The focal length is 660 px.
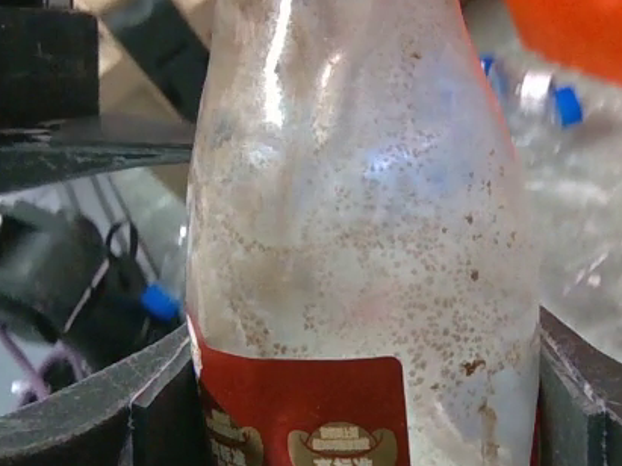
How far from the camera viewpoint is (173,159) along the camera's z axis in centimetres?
23.2

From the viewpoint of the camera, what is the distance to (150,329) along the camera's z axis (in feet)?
1.872

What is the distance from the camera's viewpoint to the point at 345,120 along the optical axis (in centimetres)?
9.5

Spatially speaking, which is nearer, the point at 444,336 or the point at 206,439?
the point at 444,336

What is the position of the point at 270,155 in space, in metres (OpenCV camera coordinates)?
(-0.006, -0.011, 0.098)

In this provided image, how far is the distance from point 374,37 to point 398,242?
3.1 cm

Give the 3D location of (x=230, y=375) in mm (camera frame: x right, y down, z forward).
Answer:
(-12, 22, 103)

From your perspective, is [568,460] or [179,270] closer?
[568,460]

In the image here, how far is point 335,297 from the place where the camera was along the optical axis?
9.4cm

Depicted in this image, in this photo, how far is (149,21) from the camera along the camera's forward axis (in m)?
0.508

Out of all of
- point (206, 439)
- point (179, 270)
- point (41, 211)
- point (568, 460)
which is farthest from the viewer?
point (179, 270)

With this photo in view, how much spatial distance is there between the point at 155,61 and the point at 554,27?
1.052ft

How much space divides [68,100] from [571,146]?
375 mm

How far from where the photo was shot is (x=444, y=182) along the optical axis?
9.4cm

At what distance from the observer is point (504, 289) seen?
0.322ft

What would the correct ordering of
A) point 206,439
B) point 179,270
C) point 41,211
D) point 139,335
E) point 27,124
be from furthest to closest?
1. point 179,270
2. point 139,335
3. point 41,211
4. point 27,124
5. point 206,439

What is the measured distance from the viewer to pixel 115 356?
0.561 m

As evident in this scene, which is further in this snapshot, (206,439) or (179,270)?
(179,270)

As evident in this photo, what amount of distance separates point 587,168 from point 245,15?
1.409 feet

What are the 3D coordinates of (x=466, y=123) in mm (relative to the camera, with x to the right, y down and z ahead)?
(24, -17, 97)

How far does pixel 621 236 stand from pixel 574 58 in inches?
7.13

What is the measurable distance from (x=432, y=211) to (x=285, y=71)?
3.0cm

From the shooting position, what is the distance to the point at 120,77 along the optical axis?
52.2cm
